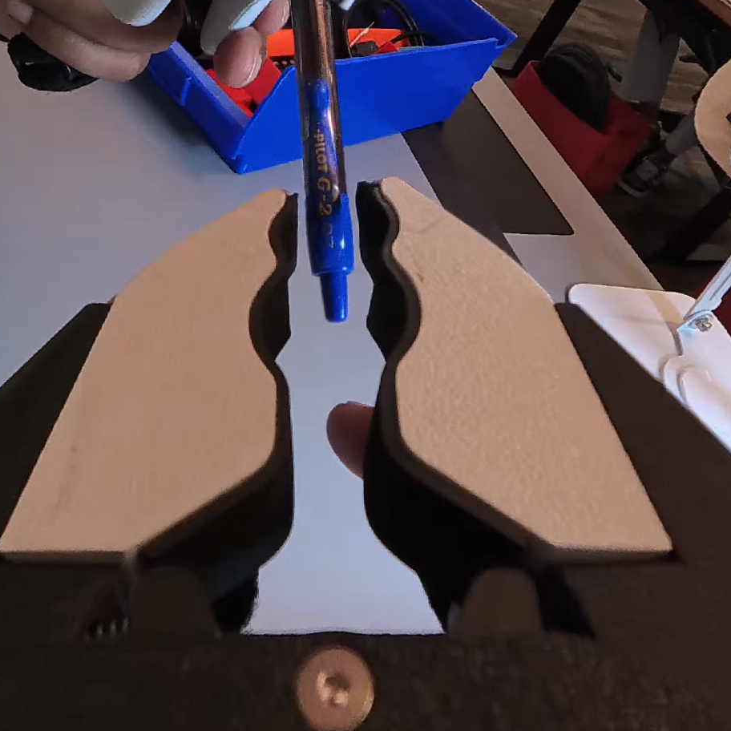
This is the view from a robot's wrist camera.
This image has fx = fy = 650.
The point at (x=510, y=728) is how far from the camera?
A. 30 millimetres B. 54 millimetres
B. 54 millimetres
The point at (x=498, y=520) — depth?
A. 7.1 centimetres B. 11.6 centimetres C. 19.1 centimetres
A. 7.1 centimetres
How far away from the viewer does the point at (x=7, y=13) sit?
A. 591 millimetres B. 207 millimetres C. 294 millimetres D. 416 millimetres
B. 207 millimetres
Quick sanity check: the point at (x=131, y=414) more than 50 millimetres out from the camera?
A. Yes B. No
A. Yes
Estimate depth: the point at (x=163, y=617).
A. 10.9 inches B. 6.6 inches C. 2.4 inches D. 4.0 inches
C. 2.4 inches
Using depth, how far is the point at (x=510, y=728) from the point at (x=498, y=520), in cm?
2.0 centimetres
